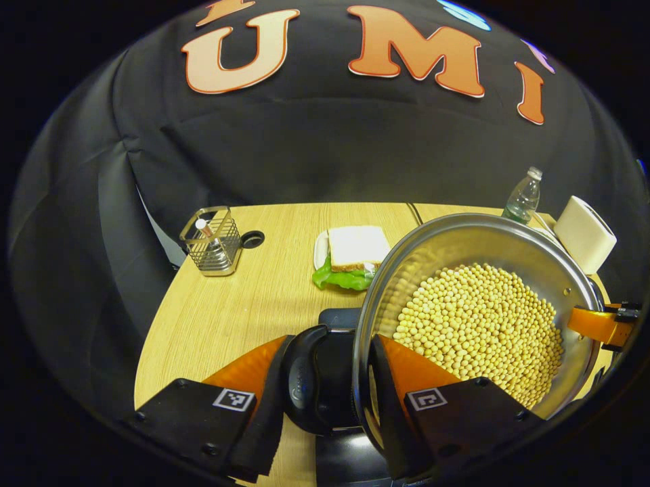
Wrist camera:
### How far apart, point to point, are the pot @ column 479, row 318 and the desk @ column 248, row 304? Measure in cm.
37.5 cm.

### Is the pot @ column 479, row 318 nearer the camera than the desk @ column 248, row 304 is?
Yes.

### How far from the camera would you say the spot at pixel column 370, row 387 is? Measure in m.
0.093 m.

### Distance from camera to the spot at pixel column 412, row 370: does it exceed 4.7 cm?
Yes.

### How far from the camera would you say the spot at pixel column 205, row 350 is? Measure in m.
0.296 m.

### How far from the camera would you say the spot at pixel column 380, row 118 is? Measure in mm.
418 mm.

